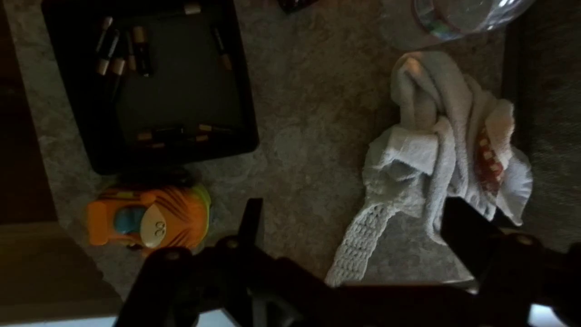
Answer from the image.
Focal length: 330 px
**From this vantage point, how far off is the point at (385, 220)? Use inches. Leave out the unit.**
16.3

**Let me know the depth of the point at (58, 167). Use inches. Leave out the unit.**
15.3

**The point at (26, 261) vs the point at (245, 166), which is nearer the lens?**
point at (245, 166)

**Say the depth of the point at (20, 212). Use inches. Leave out the unit.**
39.1

